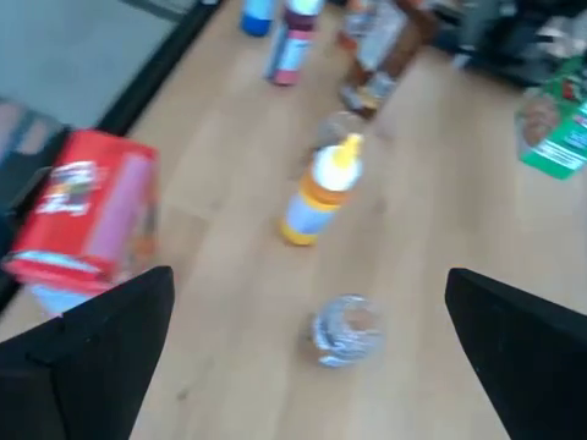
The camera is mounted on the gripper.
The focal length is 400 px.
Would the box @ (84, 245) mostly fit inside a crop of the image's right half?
No.
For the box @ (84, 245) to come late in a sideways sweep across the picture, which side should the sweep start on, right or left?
Right.
